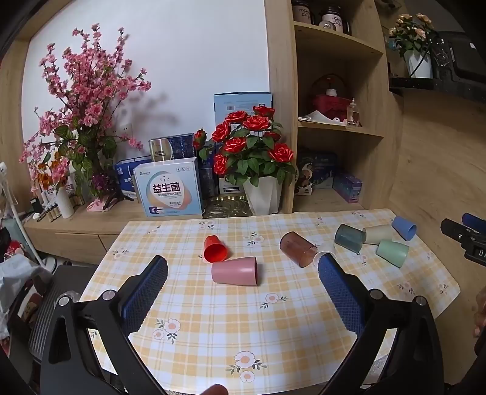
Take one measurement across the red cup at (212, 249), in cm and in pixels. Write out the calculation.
Actual size ≈ 6.3 cm
Opposite edges: (204, 249), (227, 249)
Apparent size = 227 - 204 = 23 px
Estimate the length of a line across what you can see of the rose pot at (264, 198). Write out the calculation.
Actual size ≈ 13.2 cm
Opposite edges: (247, 199), (280, 192)
Apparent size = √((280 - 247)² + (199 - 192)²) = 34 px
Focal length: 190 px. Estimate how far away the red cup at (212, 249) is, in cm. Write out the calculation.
Distance = focal length × actual size / apparent size = 190 × 6.3 / 23 = 52.0 cm
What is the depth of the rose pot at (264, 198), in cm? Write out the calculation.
Distance = focal length × actual size / apparent size = 190 × 13.2 / 34 = 73.8 cm
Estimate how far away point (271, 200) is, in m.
0.71
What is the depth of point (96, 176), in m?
0.82
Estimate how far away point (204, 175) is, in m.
0.86
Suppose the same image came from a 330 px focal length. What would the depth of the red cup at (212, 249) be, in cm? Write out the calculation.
Distance = focal length × actual size / apparent size = 330 × 6.3 / 23 = 90.4 cm
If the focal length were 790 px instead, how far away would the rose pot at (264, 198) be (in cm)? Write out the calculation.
Distance = focal length × actual size / apparent size = 790 × 13.2 / 34 = 306.7 cm
